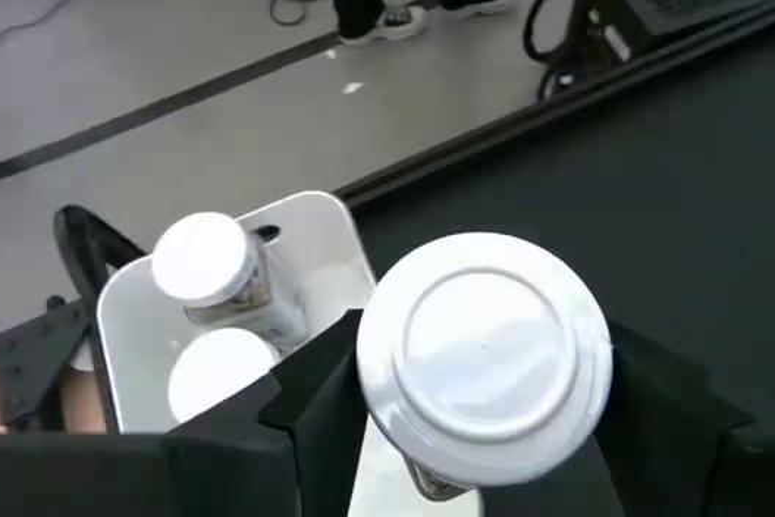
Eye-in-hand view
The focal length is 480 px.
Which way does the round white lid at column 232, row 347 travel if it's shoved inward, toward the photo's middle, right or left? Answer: Right.
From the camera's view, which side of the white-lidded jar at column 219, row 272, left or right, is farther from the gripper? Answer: Left.
